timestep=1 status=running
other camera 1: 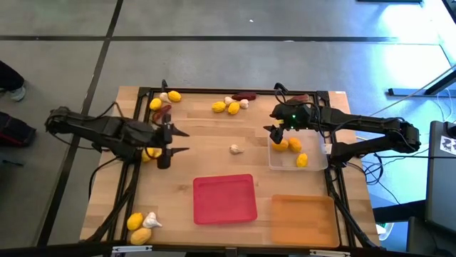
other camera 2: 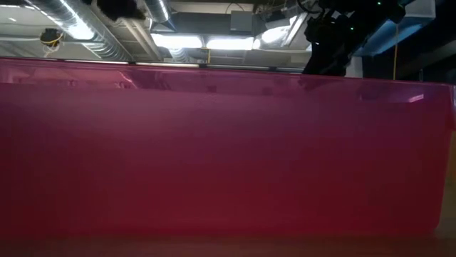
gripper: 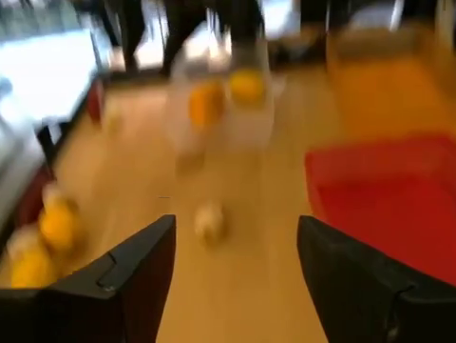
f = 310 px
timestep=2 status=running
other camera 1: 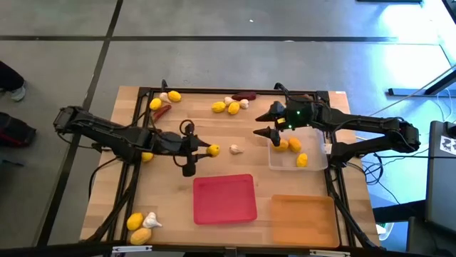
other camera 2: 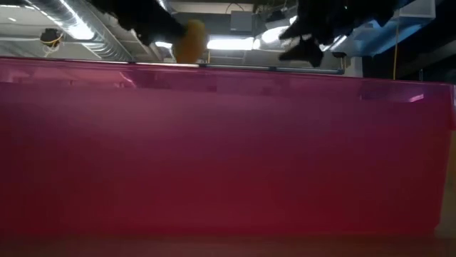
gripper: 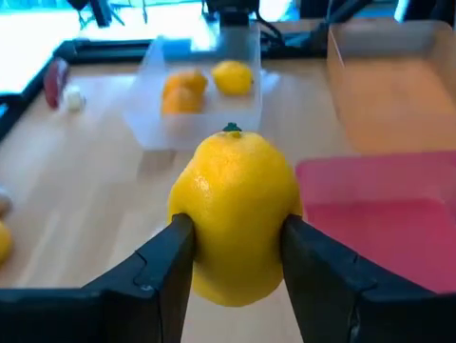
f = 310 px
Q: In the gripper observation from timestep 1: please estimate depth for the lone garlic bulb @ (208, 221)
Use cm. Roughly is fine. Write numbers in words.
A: Thirty-nine centimetres
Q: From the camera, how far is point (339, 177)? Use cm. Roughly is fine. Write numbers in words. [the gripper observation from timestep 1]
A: Forty-four centimetres
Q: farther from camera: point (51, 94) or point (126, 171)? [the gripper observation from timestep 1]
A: Point (51, 94)
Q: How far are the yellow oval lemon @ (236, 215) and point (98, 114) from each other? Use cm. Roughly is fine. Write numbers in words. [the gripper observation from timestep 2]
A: Forty-eight centimetres
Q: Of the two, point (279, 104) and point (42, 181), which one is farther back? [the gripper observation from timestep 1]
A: Point (279, 104)
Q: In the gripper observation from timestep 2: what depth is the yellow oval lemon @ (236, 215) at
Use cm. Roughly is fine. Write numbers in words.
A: Nine centimetres
